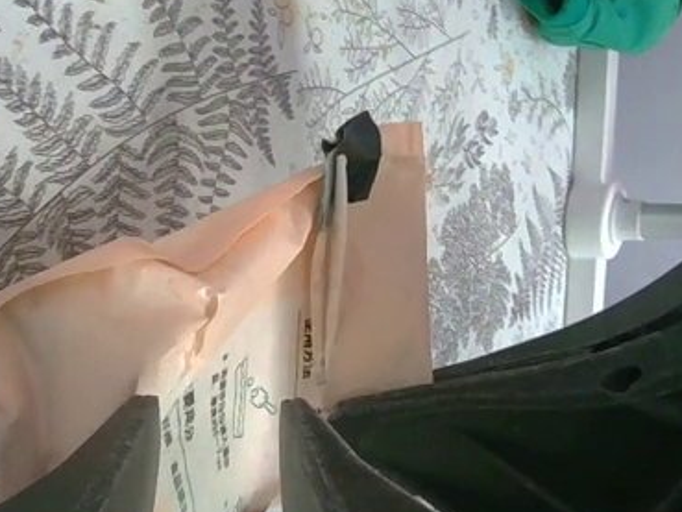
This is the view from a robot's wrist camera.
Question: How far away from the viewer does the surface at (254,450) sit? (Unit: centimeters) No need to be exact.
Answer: 21

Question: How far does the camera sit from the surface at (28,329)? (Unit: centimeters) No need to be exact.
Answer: 14

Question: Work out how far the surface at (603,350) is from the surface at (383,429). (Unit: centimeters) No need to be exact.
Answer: 6

